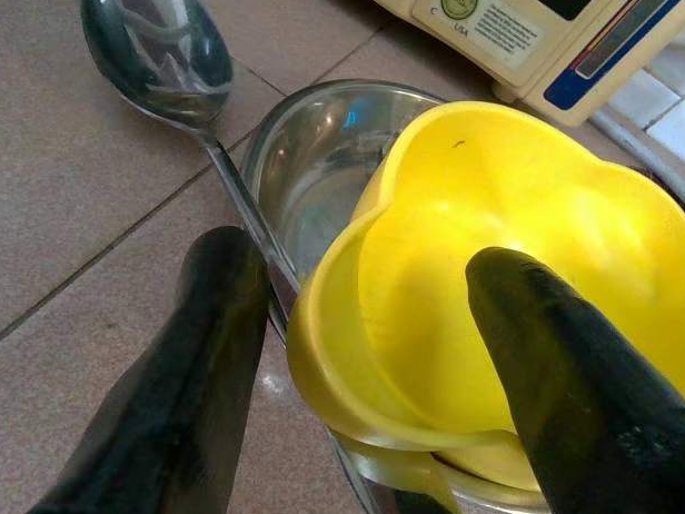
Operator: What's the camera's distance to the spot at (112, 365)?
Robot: 11.2 centimetres.
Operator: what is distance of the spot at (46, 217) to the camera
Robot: 12.5 centimetres.
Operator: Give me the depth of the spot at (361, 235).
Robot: 9.6 centimetres.
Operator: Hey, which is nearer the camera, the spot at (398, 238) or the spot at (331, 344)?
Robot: The spot at (331, 344).
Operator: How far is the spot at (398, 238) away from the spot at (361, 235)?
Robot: 5.6 centimetres.
